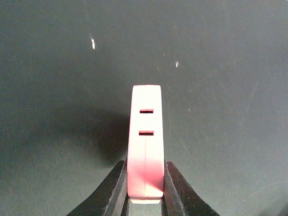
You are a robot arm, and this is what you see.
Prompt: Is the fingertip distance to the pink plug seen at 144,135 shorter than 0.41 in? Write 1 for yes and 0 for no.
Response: 0

